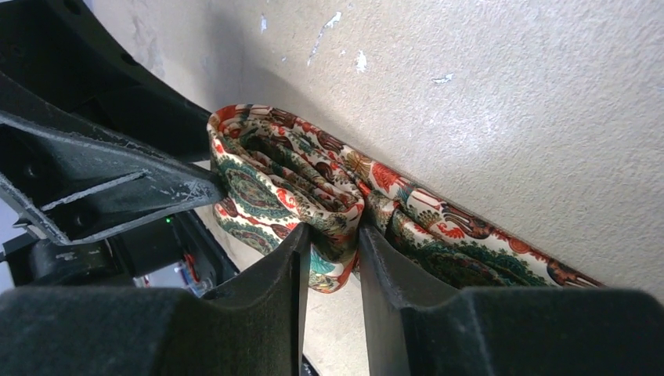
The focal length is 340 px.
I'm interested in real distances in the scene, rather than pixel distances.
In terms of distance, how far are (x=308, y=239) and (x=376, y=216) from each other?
29 millimetres

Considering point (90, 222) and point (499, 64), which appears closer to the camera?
point (499, 64)

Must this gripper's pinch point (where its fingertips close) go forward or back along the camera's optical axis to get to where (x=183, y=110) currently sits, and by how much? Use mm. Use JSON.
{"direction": "forward", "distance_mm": 34}

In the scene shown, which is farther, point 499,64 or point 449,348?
point 499,64

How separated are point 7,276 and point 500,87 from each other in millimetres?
417

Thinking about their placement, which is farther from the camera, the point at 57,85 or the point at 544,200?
the point at 57,85

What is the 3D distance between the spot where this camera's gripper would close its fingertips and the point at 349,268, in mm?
20

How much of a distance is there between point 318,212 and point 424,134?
0.050 meters

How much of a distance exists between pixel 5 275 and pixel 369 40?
384 millimetres

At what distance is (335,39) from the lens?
0.139 metres

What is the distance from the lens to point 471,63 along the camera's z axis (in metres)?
0.101

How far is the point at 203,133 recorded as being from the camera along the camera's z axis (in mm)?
191

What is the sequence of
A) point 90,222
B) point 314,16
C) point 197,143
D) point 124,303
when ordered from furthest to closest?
point 197,143, point 90,222, point 314,16, point 124,303

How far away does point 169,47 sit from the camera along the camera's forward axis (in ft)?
0.915

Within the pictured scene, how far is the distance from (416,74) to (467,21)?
0.075 ft

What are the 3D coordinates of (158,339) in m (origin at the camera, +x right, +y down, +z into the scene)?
(-0.017, 0.013, 0.031)

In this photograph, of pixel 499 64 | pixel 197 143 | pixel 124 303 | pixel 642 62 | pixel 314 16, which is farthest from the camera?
pixel 197 143

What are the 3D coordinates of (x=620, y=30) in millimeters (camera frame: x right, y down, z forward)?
(63, -36, 74)

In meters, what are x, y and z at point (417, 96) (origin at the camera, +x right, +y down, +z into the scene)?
(0.028, -0.034, 0.118)

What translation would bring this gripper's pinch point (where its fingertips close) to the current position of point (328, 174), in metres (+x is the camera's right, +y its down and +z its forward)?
(-0.003, -0.024, 0.003)

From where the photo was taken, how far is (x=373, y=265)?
0.095 meters

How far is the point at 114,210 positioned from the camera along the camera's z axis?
0.543 feet

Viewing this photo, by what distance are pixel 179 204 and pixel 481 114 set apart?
0.134 meters

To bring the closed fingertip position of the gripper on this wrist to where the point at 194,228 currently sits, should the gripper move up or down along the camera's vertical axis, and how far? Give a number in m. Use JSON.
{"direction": "down", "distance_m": 0.023}

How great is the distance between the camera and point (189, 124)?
18.8cm

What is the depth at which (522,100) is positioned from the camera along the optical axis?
0.307ft

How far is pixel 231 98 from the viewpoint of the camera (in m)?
0.223
